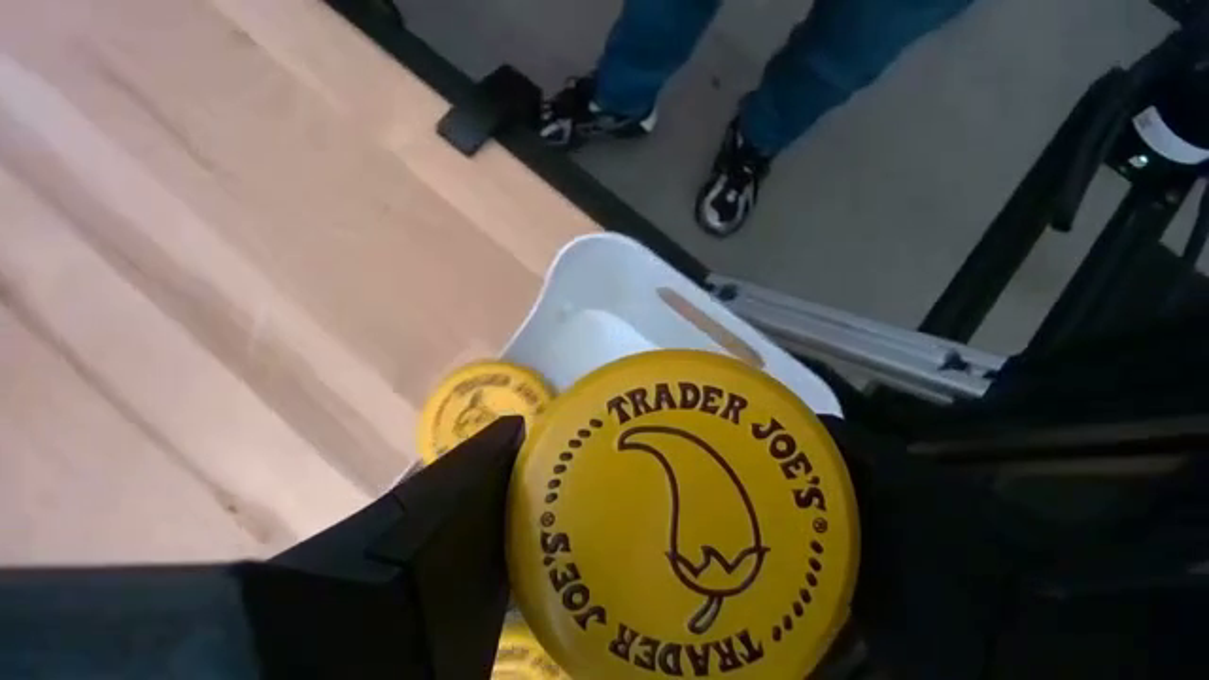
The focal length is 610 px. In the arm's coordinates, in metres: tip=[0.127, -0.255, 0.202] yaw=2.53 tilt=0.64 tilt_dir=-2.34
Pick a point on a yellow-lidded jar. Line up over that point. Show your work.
Yellow-lidded jar: pixel (682, 514)
Going straight down, the gripper lands at: (665, 453)
Error right in the picture: about -0.003 m
Error up in the picture: about -0.011 m
Picture right, in the arm's axes = (cos(yaw), sin(yaw)) = (cos(2.53), sin(2.53)) = (-0.819, 0.574)
Picture up, in the arm's axes = (-sin(yaw), cos(yaw)) = (-0.574, -0.819)
Move = error right * picture right + error up * picture up = -0.003 * (-0.819, 0.574) + (-0.011) * (-0.574, -0.819) = (0.009, 0.007) m
Target = tip + move = (0.127, -0.255) + (0.009, 0.007) = (0.136, -0.248) m
Distance to move = sqrt(0.009^2 + 0.007^2) = 0.011 m
Lined up before moving (within 0.02 m)? 0.011 < 0.02, so yes
